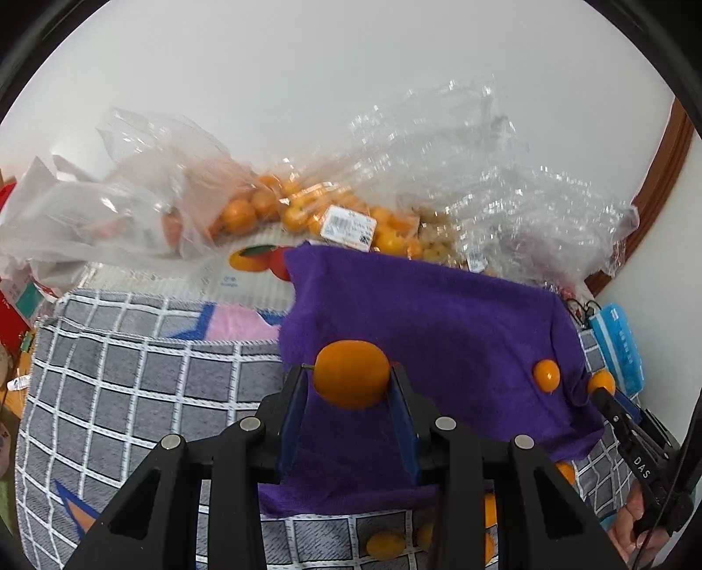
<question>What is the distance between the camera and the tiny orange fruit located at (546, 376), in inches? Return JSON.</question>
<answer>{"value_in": 8.6}</answer>
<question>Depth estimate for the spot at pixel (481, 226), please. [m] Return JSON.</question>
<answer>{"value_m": 0.272}</answer>
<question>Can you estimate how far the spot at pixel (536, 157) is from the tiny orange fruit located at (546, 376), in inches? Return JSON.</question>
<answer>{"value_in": 12.9}</answer>
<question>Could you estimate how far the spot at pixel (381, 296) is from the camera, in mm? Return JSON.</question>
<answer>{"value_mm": 250}</answer>
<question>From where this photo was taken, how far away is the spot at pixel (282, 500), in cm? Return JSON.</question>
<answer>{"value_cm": 11.4}</answer>
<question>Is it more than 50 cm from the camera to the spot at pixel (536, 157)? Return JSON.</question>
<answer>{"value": false}</answer>
